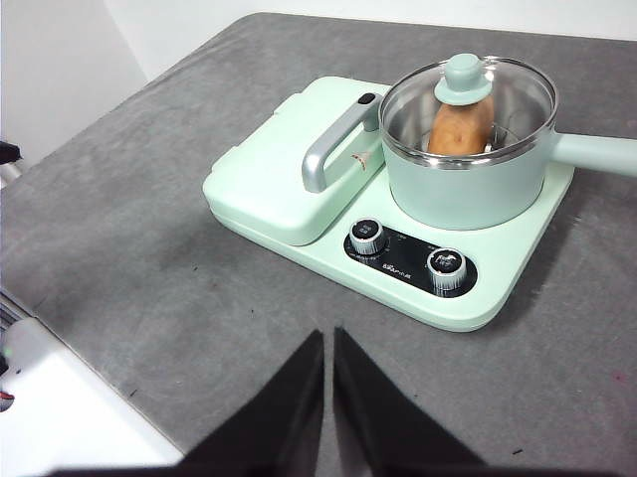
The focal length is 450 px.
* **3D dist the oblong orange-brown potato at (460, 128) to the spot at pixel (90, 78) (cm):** 144
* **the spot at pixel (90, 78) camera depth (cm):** 146
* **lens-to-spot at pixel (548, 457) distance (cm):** 34
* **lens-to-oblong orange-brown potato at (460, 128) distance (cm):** 41
